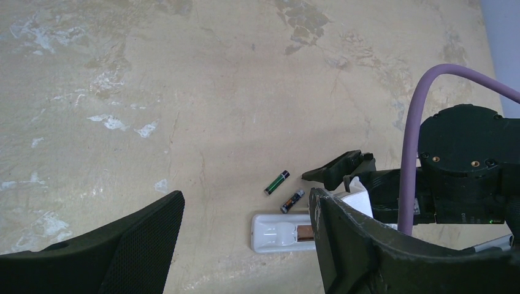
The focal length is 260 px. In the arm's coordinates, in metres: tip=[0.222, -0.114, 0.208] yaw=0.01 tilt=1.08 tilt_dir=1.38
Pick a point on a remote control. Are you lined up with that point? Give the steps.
Remote control: pixel (279, 231)
Going straight down, the gripper lands at: (198, 197)
Offset right in the image ~ 0.103 m
Offset up in the image ~ -0.042 m
Image right, in the arm's axes = (cos(yaw), sin(yaw)) = (cos(0.01), sin(0.01)) = (1.000, 0.010)
Image up, in the arm's axes = (-sin(yaw), cos(yaw)) = (-0.010, 1.000)
Move = offset right * image right + offset up * image up = 0.103 * (1.000, 0.010) + (-0.042) * (-0.010, 1.000) = (0.103, -0.041) m
Goal = tip + move = (0.222, -0.114) + (0.103, -0.041) = (0.325, -0.155) m
Length of the move = sqrt(0.103**2 + (-0.041)**2) = 0.111 m
Lined up (within 0.02 m)? 0.111 >= 0.02, so no
